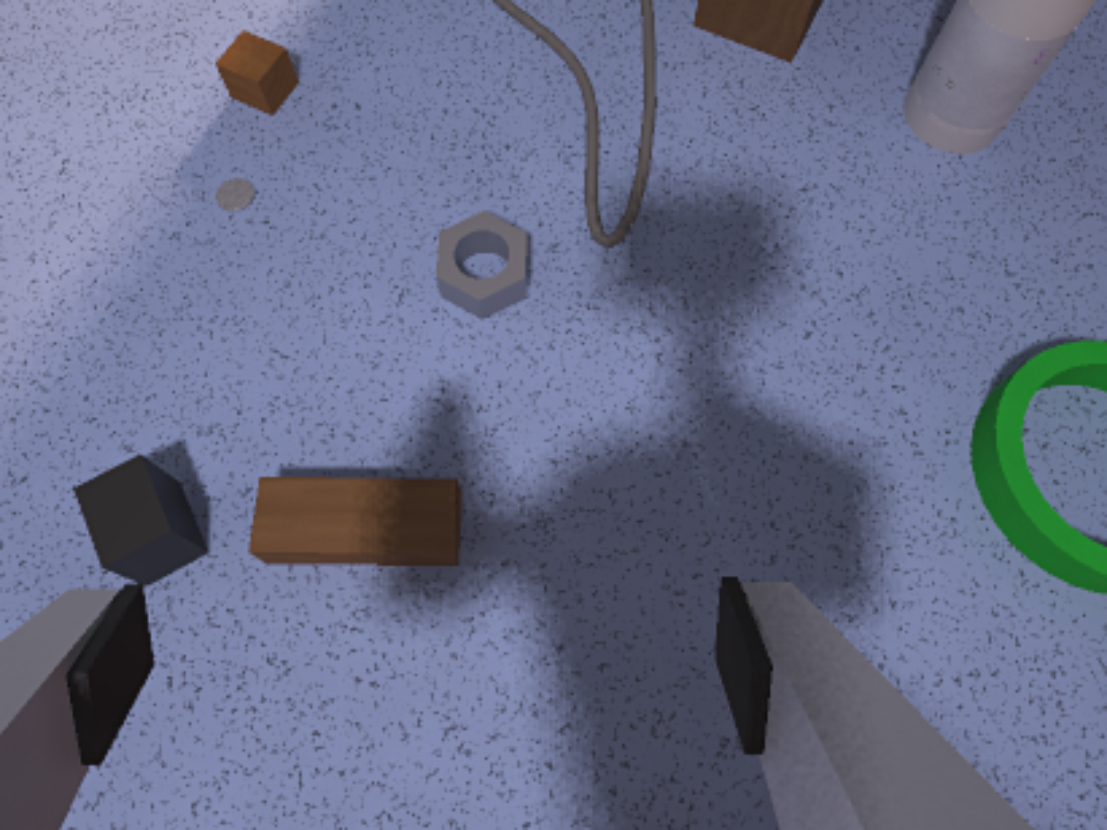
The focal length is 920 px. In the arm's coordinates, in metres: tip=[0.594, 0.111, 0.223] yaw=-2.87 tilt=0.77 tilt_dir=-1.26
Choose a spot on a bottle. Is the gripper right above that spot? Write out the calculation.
Bottle: pixel (1019, 9)
Spot straight below the gripper: (510, 703)
Error right in the image ≈ 0.206 m
Error up in the image ≈ 0.241 m
Image right, in the arm's axes = (cos(yaw), sin(yaw)) = (cos(-2.87), sin(-2.87)) = (-0.963, -0.268)
Image up, in the arm's axes = (-sin(yaw), cos(yaw)) = (0.268, -0.963)
Move = error right × image right + error up × image up = 0.206 × (-0.963, -0.268) + 0.241 × (0.268, -0.963) = (-0.134, -0.287) m
Target = tip + move = (0.594, 0.111) + (-0.134, -0.287) = (0.460, -0.176) m
Distance to move = √((-0.134)² + (-0.287)²) = 0.317 m
Lined up (within 0.02 m)? 0.317 ≥ 0.02, so no
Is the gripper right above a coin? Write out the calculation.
Coin: pixel (235, 195)
Spot straight below the gripper: (510, 703)
Error right in the image ≈ -0.129 m
Error up in the image ≈ 0.223 m
Image right, in the arm's axes = (cos(yaw), sin(yaw)) = (cos(-2.87), sin(-2.87)) = (-0.963, -0.268)
Image up, in the arm's axes = (-sin(yaw), cos(yaw)) = (0.268, -0.963)
Move = error right × image right + error up × image up = -0.129 × (-0.963, -0.268) + 0.223 × (0.268, -0.963) = (0.184, -0.180) m
Target = tip + move = (0.594, 0.111) + (0.184, -0.180) = (0.778, -0.069) m
Distance to move = √(0.184² + (-0.180)²) = 0.257 m
Lined up (within 0.02 m)? 0.257 ≥ 0.02, so no
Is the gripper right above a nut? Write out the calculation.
Nut: pixel (472, 243)
Spot straight below the gripper: (510, 703)
Error right in the image ≈ -0.015 m
Error up in the image ≈ 0.188 m
Image right, in the arm's axes = (cos(yaw), sin(yaw)) = (cos(-2.87), sin(-2.87)) = (-0.963, -0.268)
Image up, in the arm's axes = (-sin(yaw), cos(yaw)) = (0.268, -0.963)
Move = error right × image right + error up × image up = -0.015 × (-0.963, -0.268) + 0.188 × (0.268, -0.963) = (0.065, -0.177) m
Target = tip + move = (0.594, 0.111) + (0.065, -0.177) = (0.659, -0.066) m
Distance to move = √(0.065² + (-0.177)²) = 0.189 m
Lined up (within 0.02 m)? 0.189 ≥ 0.02, so no
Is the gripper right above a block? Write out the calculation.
Block: pixel (356, 521)
Spot straight below the gripper: (510, 703)
Error right in the image ≈ -0.056 m
Error up in the image ≈ 0.062 m
Image right, in the arm's axes = (cos(yaw), sin(yaw)) = (cos(-2.87), sin(-2.87)) = (-0.963, -0.268)
Image up, in the arm's axes = (-sin(yaw), cos(yaw)) = (0.268, -0.963)
Move = error right × image right + error up × image up = -0.056 × (-0.963, -0.268) + 0.062 × (0.268, -0.963) = (0.071, -0.045) m
Target = tip + move = (0.594, 0.111) + (0.071, -0.045) = (0.665, 0.066) m
Distance to move = √(0.071² + (-0.045)²) = 0.084 m
Lined up (within 0.02 m)? 0.084 ≥ 0.02, so no
